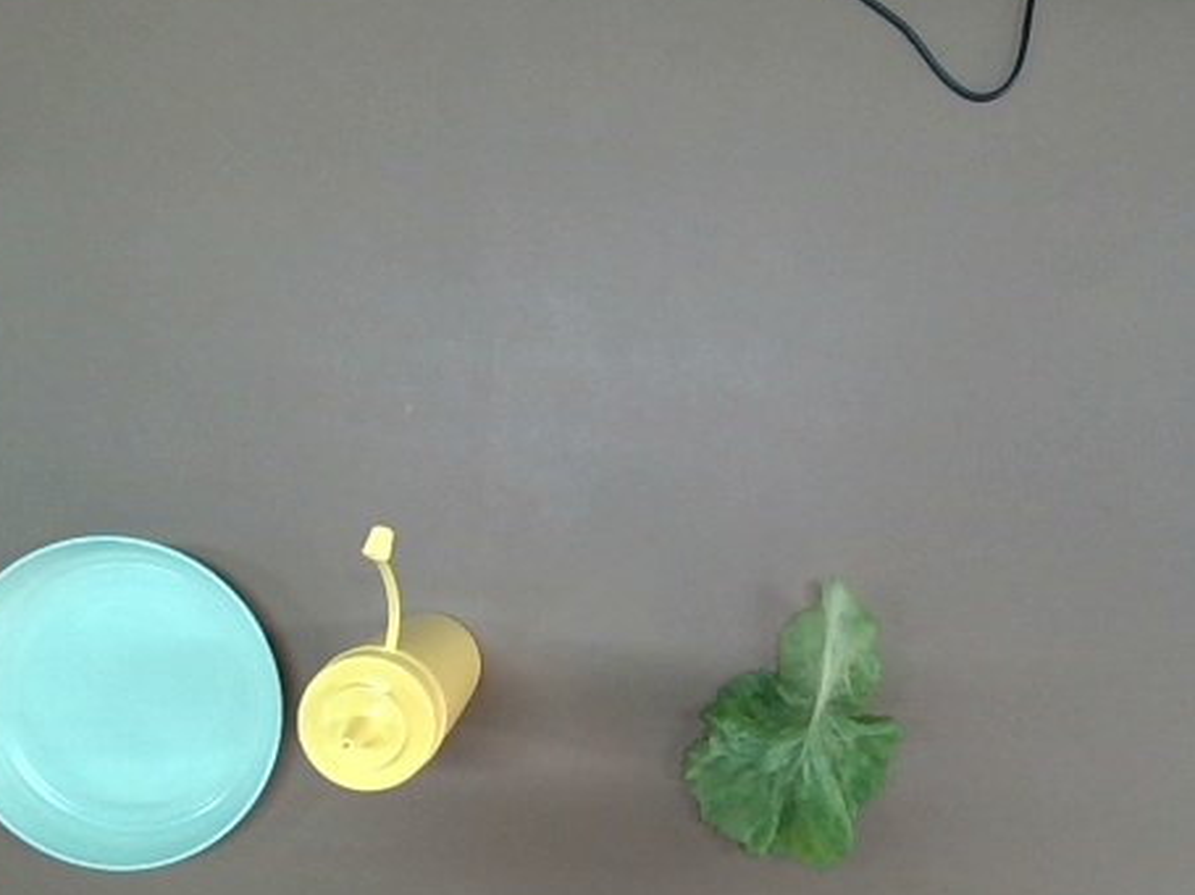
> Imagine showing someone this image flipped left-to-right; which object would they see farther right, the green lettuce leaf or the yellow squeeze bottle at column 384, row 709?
the yellow squeeze bottle
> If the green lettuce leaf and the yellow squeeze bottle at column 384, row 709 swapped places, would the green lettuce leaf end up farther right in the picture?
no
